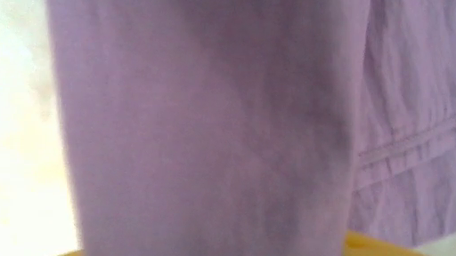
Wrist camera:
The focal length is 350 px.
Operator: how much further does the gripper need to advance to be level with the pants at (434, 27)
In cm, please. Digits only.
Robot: 8.4
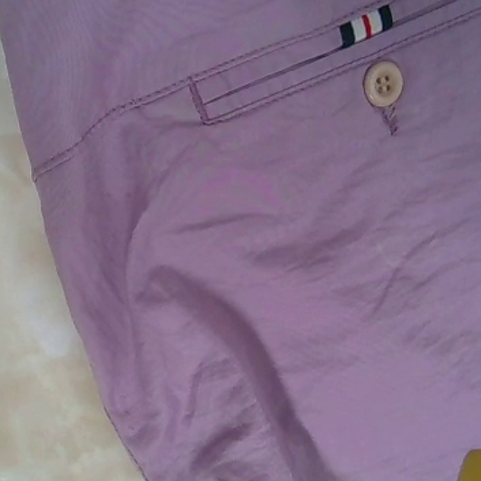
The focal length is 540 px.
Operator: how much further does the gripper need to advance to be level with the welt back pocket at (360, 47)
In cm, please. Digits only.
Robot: 13.3
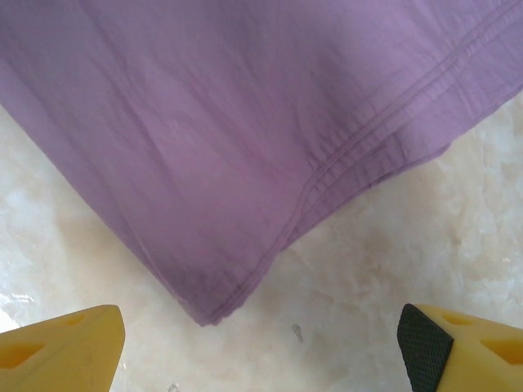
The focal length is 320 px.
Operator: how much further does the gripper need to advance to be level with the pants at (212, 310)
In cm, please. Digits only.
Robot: 6.4
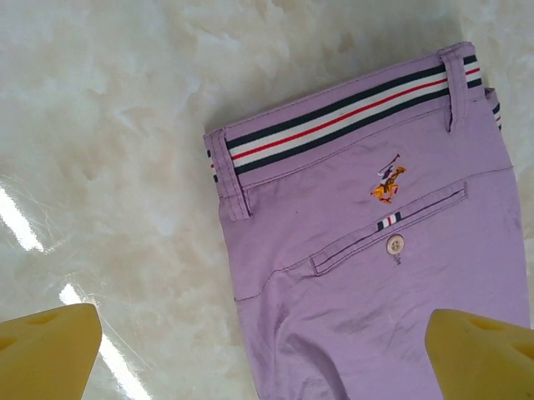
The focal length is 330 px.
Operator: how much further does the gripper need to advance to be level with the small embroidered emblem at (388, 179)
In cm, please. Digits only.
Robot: 13.9
